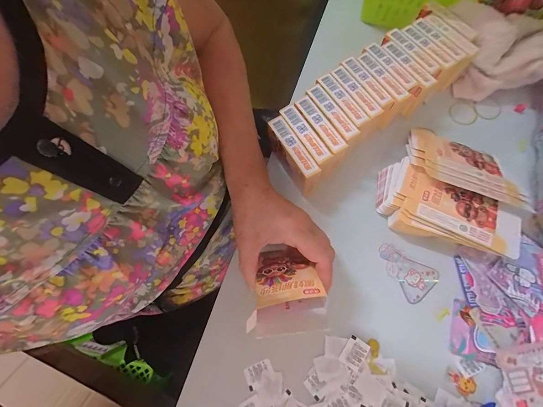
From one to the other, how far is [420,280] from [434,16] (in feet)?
1.210

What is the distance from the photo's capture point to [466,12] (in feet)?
1.171

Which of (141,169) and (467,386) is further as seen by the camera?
(467,386)

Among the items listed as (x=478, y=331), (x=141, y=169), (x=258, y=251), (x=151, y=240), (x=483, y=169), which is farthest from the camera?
(x=483, y=169)

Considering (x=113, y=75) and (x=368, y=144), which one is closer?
(x=113, y=75)

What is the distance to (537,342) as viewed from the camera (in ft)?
0.944

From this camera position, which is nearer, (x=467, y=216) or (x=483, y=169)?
(x=467, y=216)

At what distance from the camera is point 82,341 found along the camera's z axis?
0.777 m

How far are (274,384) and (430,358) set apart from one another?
182mm

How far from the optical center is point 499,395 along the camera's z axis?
0.280 meters

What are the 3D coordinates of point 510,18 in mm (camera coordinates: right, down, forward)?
(329, -254, 356)

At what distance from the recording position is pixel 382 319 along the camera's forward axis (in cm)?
31.1

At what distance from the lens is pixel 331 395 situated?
284mm

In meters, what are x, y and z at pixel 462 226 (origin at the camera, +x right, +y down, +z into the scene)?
(0.219, 0.027, 0.297)

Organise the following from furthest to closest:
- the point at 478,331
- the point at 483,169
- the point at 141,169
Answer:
the point at 483,169, the point at 478,331, the point at 141,169

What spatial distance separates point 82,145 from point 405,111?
39.1 cm

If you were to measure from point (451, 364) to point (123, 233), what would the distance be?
0.372m

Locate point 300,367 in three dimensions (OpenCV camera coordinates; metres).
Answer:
(0.034, 0.187, 0.296)

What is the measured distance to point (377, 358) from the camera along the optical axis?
0.297m

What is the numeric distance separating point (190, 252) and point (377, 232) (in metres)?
0.239

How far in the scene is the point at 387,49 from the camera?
35.5 centimetres

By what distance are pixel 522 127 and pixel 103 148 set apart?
53.0cm

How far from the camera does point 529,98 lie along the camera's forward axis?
393 millimetres
